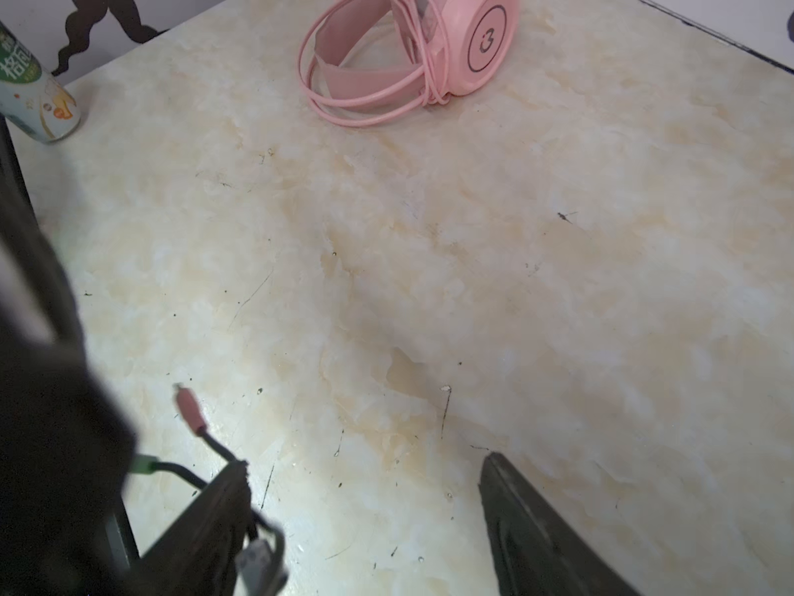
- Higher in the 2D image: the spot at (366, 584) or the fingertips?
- The fingertips
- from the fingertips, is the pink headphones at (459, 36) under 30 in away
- Yes
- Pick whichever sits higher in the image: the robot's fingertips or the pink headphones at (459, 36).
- The pink headphones at (459, 36)
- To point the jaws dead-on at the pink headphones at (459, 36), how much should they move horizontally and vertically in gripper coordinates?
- 3.5 in right, then 5.4 in up
